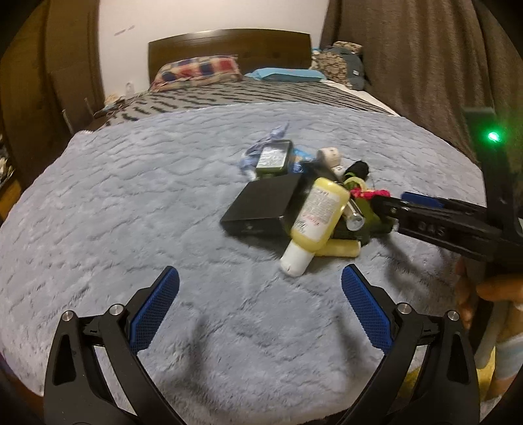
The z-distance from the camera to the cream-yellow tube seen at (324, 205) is 6 inches.
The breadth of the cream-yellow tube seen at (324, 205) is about 1 inch.
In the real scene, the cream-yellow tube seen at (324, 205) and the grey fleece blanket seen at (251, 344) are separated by 5 inches, point to point.
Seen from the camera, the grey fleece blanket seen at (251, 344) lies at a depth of 5 inches.
